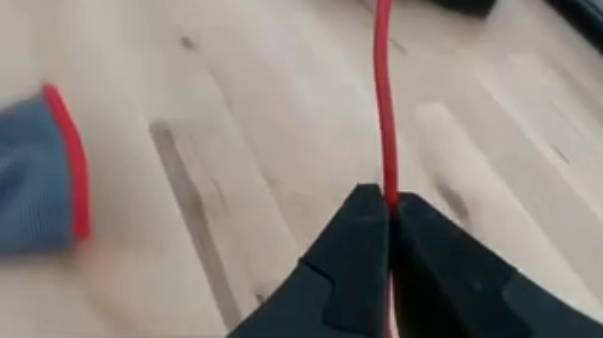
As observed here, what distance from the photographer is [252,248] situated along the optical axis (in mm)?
268

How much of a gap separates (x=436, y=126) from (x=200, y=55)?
142mm

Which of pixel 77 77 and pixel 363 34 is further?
pixel 363 34

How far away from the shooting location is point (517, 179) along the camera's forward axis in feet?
1.111

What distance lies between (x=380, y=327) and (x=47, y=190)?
20.4cm

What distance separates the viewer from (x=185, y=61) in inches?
13.20

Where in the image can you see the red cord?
(384, 32)

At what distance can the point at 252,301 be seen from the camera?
0.827 ft

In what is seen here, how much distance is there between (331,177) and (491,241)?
0.282 ft

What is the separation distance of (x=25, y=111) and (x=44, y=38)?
0.078 meters

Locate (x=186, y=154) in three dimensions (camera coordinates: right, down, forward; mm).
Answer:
(-54, -7, 293)

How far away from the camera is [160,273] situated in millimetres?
250

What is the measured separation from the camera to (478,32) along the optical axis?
17.05 inches

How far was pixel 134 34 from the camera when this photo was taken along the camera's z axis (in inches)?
13.34

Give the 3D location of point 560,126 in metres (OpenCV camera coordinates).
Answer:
(0.168, -0.027, 0.383)

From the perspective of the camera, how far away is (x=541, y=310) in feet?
0.214

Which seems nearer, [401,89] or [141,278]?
[141,278]

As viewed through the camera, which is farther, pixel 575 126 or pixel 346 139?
pixel 575 126
